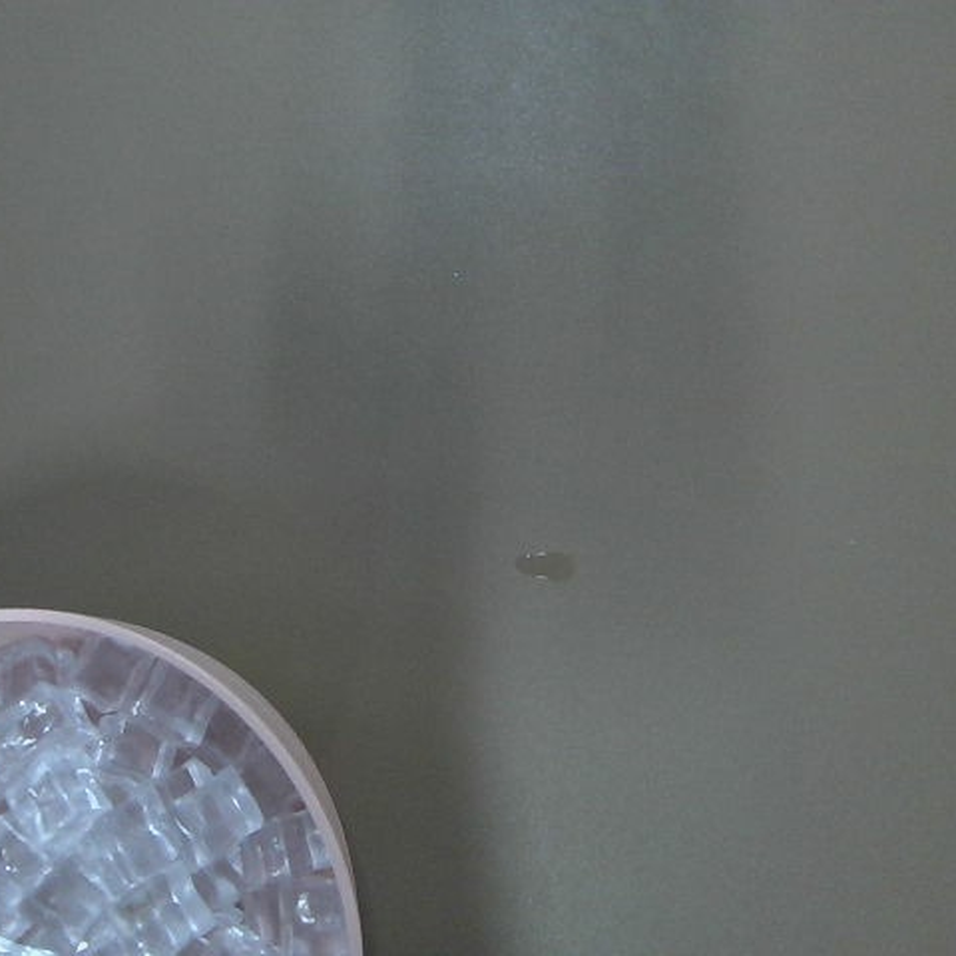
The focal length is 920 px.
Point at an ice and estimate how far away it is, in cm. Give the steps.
Pixel: (112, 672)
Endpoints: (76, 663), (139, 689)
Apparent span = √((139 − 76)² + (689 − 663)²) = 68 px
Physical span ≈ 2.4 cm
Distance = focal length × physical span / apparent span = 920 × 2.4 / 68 = 32.5 cm
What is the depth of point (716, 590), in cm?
34.3
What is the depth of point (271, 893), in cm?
30.5
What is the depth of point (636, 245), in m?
0.35
